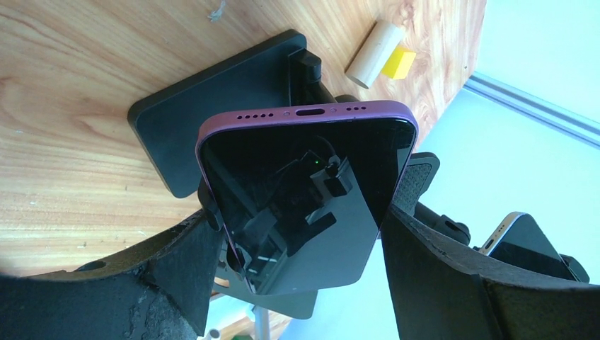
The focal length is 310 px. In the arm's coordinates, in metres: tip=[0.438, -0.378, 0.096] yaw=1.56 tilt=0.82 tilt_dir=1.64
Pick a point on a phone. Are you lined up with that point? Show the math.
Phone: at (303, 164)
Spot straight below the gripper: (302, 208)
Gap right in the image: about -0.013 m
Gap up in the image: about 0.049 m
Image right, in the arm's axes = (cos(yaw), sin(yaw)) = (cos(1.56), sin(1.56)) = (0.011, 1.000)
Image up, in the arm's axes = (-sin(yaw), cos(yaw)) = (-1.000, 0.011)
Move = gap right * image right + gap up * image up = -0.013 * (0.011, 1.000) + 0.049 * (-1.000, 0.011) = (-0.049, -0.012) m
Target = tip + move = (0.438, -0.378) + (-0.049, -0.012) = (0.389, -0.390) m
Length of the move = sqrt((-0.049)^2 + (-0.012)^2) = 0.050 m
Lined up (within 0.02 m)? 0.050 >= 0.02, so no
